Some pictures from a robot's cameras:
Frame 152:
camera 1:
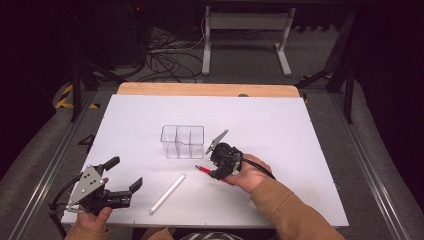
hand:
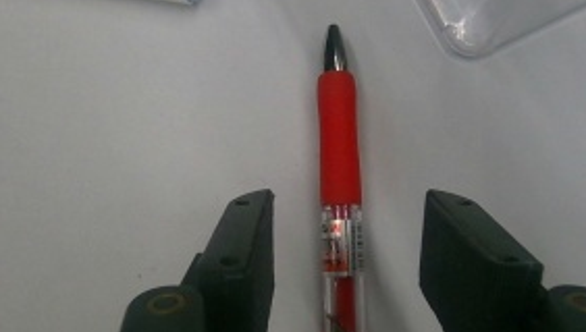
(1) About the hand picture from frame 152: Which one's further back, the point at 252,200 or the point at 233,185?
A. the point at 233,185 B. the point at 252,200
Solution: A
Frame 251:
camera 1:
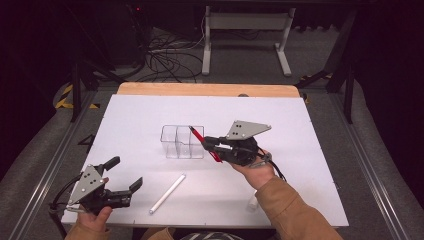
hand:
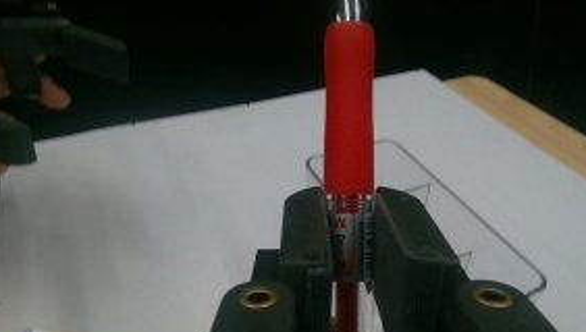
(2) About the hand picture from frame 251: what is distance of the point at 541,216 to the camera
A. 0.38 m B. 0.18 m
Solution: A
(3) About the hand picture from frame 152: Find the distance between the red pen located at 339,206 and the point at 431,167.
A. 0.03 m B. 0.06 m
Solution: A
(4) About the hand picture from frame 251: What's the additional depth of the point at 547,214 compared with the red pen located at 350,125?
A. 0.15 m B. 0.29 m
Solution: B
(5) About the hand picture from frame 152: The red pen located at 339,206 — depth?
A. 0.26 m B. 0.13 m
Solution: B
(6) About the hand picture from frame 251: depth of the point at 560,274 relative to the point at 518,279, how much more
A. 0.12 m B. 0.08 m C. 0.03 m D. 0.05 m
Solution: A
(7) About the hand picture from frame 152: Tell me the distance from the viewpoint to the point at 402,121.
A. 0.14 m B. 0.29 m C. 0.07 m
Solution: A
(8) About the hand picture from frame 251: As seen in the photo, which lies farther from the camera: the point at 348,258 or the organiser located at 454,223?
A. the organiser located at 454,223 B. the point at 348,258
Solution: A
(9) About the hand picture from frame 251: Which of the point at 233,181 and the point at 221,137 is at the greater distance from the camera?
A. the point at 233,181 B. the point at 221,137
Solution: B
